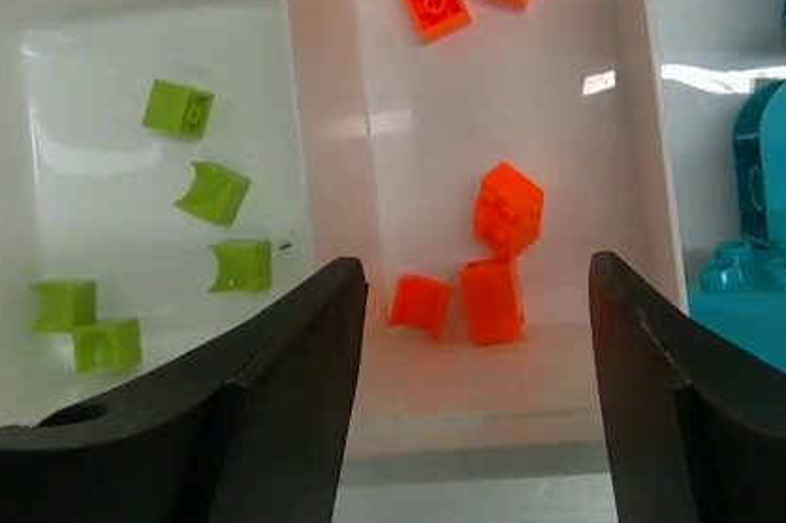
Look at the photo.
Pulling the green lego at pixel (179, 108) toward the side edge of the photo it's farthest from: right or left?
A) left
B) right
B
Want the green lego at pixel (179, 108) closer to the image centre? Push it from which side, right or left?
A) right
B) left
B
